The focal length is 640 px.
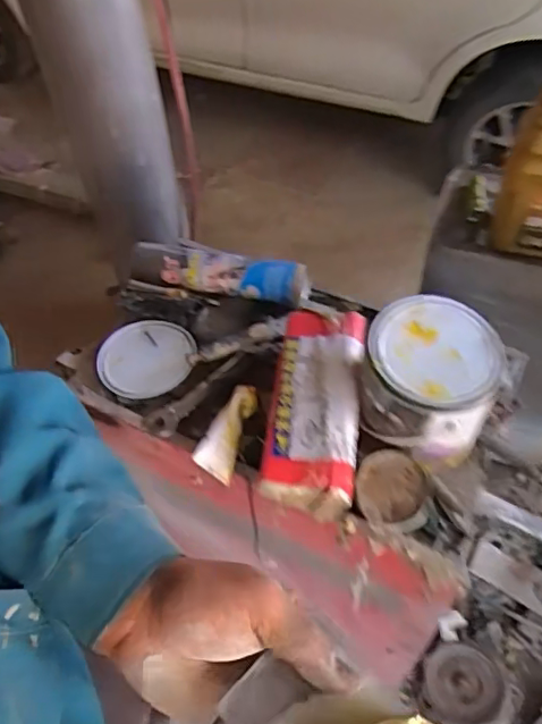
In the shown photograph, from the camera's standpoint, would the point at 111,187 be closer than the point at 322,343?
No

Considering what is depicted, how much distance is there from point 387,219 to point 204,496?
1385 millimetres

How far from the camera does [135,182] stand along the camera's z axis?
4.713 ft

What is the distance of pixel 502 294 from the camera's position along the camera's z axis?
3.784 feet

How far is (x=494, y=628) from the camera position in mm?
1350

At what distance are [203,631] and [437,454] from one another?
0.48 meters

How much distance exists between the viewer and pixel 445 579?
73.8 centimetres

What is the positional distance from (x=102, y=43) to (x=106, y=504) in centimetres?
104.8

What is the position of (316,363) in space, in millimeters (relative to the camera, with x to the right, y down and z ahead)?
(57, 1, 804)

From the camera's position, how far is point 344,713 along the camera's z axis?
34.6 centimetres

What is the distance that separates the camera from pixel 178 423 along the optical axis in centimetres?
85.9

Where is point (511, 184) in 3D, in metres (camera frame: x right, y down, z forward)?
(0.390, -0.289, 1.035)

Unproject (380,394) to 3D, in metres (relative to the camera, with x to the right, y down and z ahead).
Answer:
(0.124, 0.036, 0.730)

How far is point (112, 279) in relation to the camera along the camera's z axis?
2033 mm

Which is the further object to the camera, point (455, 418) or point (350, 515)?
point (350, 515)

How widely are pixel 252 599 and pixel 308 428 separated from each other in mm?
415

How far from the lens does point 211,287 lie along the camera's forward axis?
0.98m

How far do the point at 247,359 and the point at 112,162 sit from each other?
2.487ft

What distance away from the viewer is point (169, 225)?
1.54 metres

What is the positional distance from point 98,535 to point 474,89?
1.91 metres

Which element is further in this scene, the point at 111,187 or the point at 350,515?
the point at 111,187

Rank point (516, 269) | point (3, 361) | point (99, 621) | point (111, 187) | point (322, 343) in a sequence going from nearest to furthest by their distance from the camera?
point (99, 621), point (3, 361), point (322, 343), point (516, 269), point (111, 187)

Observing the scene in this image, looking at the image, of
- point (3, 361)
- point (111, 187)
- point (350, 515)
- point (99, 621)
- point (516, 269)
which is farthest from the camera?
point (111, 187)
